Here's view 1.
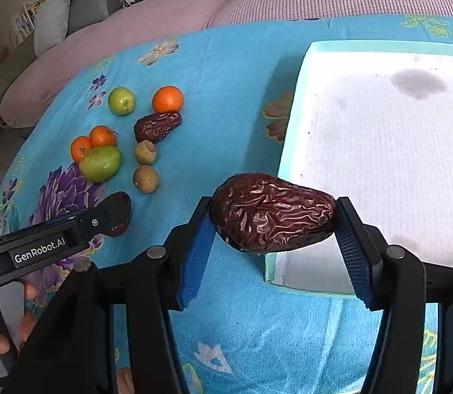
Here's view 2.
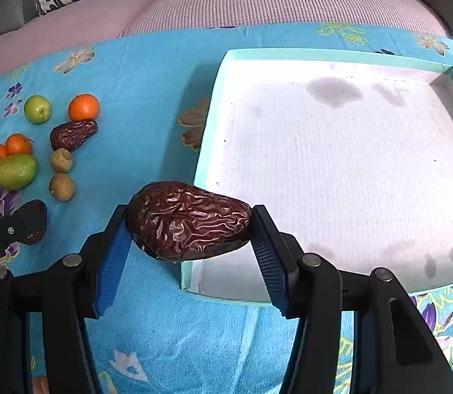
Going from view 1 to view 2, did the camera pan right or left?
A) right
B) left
A

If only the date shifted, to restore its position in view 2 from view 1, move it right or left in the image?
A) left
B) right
A

